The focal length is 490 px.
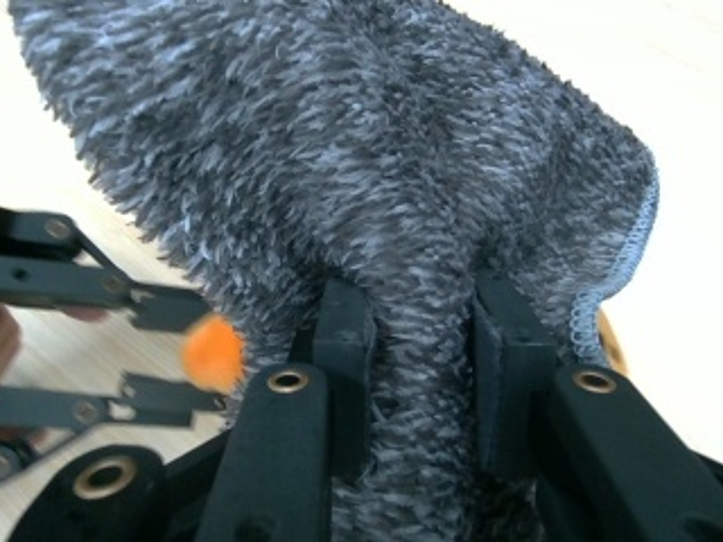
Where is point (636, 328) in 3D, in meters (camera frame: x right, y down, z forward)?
(0.127, 0.027, 0.224)

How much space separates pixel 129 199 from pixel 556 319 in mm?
80

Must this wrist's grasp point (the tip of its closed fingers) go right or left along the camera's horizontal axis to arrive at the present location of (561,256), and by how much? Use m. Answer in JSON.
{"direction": "right", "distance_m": 0.034}

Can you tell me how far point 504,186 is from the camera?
0.316 feet

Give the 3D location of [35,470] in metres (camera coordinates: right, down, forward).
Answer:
(-0.153, 0.094, 0.232)

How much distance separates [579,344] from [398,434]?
40 millimetres

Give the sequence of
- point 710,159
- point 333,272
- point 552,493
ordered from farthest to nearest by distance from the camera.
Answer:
point 710,159, point 333,272, point 552,493

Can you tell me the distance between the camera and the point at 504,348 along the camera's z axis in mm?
73

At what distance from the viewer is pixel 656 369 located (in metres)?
0.22

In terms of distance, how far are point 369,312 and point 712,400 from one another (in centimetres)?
20.3

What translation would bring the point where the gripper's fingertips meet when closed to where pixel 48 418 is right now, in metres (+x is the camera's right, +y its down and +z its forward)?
(-0.108, 0.039, 0.041)

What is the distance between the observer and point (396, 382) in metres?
0.08

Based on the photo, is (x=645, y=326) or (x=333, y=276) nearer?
(x=333, y=276)

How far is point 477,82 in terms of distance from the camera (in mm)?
95

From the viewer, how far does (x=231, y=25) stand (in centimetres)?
7.8

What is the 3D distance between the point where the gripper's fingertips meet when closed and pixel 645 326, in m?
0.17

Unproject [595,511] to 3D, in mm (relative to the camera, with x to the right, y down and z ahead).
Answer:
(26, 27, 55)

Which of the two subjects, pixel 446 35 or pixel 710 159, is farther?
pixel 710 159

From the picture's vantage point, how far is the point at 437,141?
0.305ft

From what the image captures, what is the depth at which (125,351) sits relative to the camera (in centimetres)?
25.0

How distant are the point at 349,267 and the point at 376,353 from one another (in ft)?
0.05

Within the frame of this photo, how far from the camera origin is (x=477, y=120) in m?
0.10

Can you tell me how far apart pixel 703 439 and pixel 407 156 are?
20.2 cm

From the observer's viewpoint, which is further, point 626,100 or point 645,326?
point 626,100

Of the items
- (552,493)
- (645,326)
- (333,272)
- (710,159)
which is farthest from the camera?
(710,159)

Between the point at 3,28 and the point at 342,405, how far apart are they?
0.42 m

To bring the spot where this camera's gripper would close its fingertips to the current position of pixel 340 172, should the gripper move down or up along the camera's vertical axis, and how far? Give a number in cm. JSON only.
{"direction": "up", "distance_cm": 2.3}
